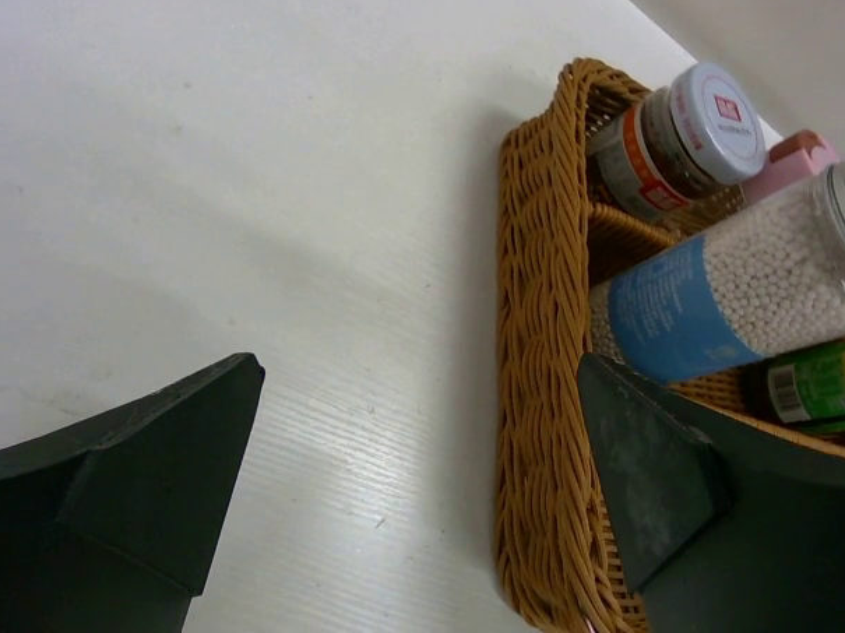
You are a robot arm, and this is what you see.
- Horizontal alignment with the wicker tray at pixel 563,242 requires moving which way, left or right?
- right
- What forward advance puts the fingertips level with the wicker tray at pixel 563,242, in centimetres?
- 8.9cm
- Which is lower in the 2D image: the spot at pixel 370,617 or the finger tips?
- the spot at pixel 370,617
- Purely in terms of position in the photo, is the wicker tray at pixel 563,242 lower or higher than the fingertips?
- higher
